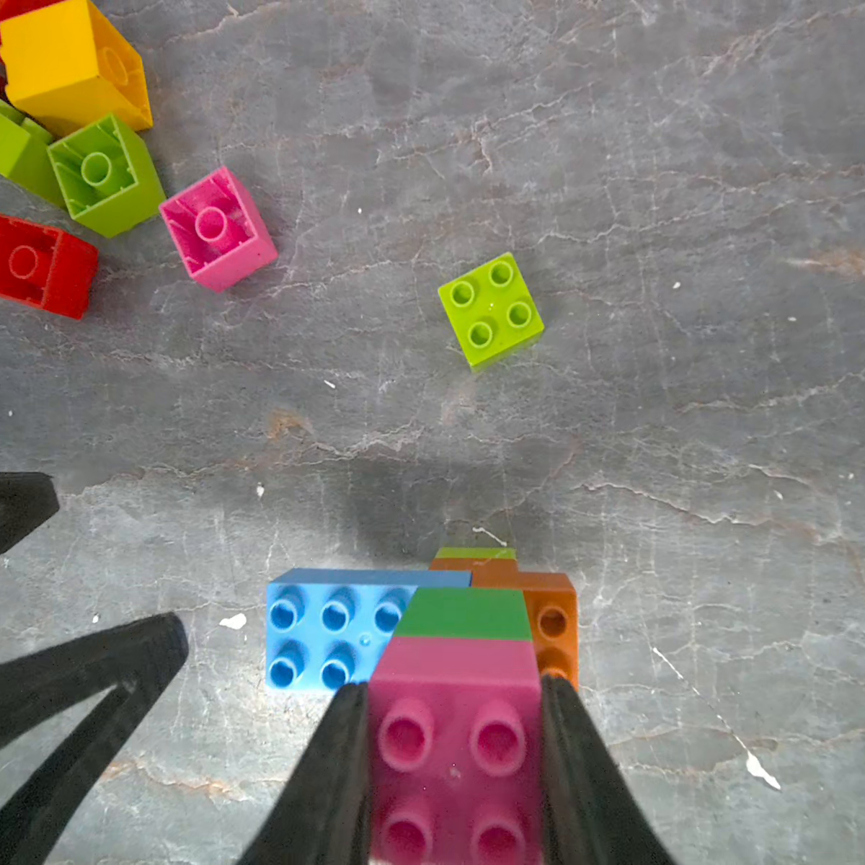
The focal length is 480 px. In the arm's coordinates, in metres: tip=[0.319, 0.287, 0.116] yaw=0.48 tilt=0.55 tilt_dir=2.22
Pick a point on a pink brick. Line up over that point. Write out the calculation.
Pink brick: pixel (452, 757)
Going straight down, the gripper lands at: (455, 706)
Offset right in the image ~ 0.001 m
Offset up in the image ~ -0.003 m
Image right, in the arm's axes = (cos(yaw), sin(yaw)) = (cos(0.48), sin(0.48)) = (0.887, 0.462)
Image up, in the arm's axes = (-sin(yaw), cos(yaw)) = (-0.462, 0.887)
Move = offset right * image right + offset up * image up = 0.001 * (0.887, 0.462) + (-0.003) * (-0.462, 0.887) = (0.002, -0.002) m
Target = tip + move = (0.319, 0.287) + (0.002, -0.002) = (0.321, 0.285) m
Distance to move = sqrt(0.002**2 + (-0.002)**2) = 0.003 m
Lined up before moving (within 0.02 m)? 0.003 < 0.02, so yes
